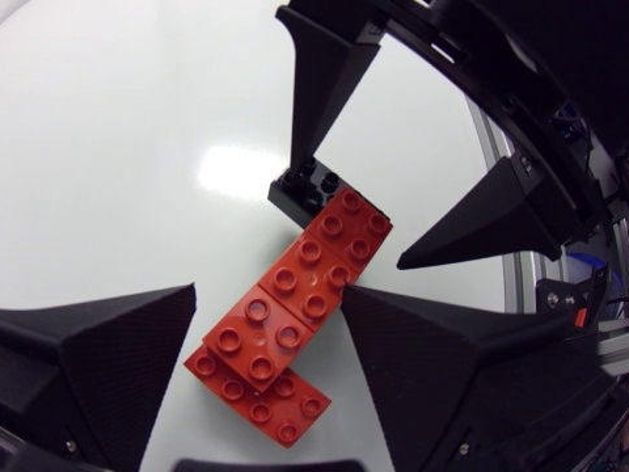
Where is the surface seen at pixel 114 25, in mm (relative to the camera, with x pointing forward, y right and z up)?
(248, -249, 274)

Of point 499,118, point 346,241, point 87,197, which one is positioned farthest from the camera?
point 87,197

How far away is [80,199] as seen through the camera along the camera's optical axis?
6.85 inches

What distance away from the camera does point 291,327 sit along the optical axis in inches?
4.40

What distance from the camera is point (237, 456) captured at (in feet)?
0.48

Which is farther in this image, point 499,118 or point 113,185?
point 113,185

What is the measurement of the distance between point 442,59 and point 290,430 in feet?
0.52

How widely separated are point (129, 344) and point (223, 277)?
0.12m

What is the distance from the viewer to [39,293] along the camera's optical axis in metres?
0.14

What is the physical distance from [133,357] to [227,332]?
1.65 inches

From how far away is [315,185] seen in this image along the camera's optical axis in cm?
15.5

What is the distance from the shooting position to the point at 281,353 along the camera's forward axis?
0.361 feet

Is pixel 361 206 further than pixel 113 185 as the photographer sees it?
No

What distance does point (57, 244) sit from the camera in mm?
158

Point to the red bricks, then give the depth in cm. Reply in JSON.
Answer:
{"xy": [287, 308], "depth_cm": 11.4}

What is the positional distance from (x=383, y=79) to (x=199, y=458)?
38.7cm

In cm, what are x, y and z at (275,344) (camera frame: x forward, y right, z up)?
(11.0, -1.4, -4.2)

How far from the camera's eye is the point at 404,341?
6.9cm
